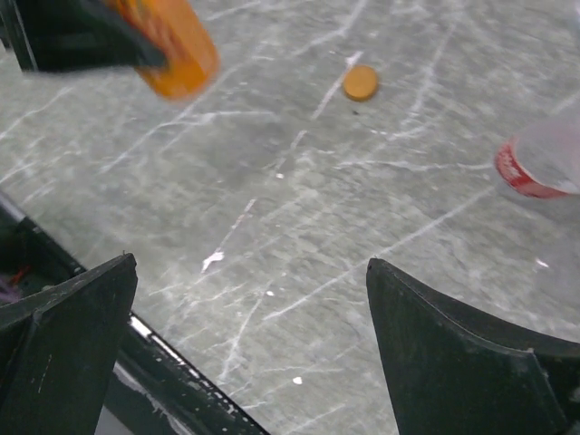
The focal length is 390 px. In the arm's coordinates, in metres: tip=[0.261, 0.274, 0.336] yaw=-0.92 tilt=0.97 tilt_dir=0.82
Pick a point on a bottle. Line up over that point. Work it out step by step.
Bottle: pixel (165, 18)
Going straight down, the gripper lands at: (326, 252)
Error right in the image ~ -0.082 m
Error up in the image ~ 0.157 m
Image right, in the arm's axes = (cos(yaw), sin(yaw)) = (cos(-0.92), sin(-0.92)) = (0.606, -0.796)
Image up, in the arm's axes = (-sin(yaw), cos(yaw)) = (0.796, 0.606)
Move = error right * image right + error up * image up = -0.082 * (0.606, -0.796) + 0.157 * (0.796, 0.606) = (0.075, 0.160) m
Target = tip + move = (0.261, 0.274) + (0.075, 0.160) = (0.336, 0.434) m
Distance to move = sqrt(0.075**2 + 0.160**2) = 0.177 m
Already lined up (within 0.02 m)? 0.177 >= 0.02, so no
